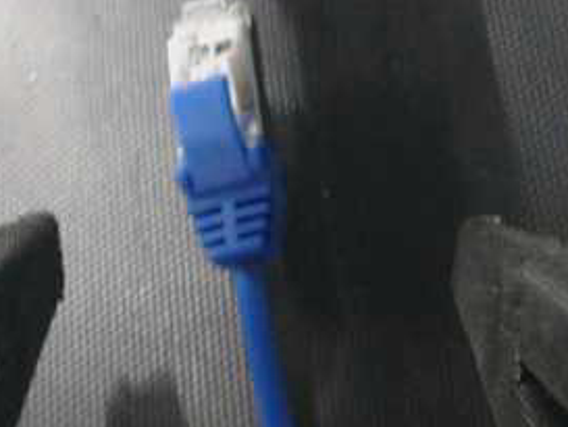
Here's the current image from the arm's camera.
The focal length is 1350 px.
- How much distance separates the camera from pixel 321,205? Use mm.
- Somewhere near 181 mm.
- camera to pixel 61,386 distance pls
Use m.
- 0.178 m or so.
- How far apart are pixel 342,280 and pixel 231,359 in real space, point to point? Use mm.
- Somewhere around 18 mm.
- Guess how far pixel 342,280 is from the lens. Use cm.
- 17.6 cm, roughly.
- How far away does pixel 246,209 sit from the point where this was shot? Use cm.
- Looks like 16.0 cm.
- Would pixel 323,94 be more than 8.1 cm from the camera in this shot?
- Yep
